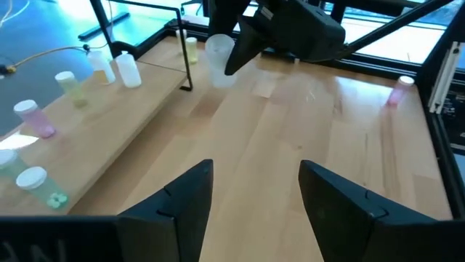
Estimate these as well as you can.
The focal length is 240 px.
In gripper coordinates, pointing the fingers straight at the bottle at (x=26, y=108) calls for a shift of 32 cm to the left and 3 cm down.
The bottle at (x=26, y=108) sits 34 cm from the camera.
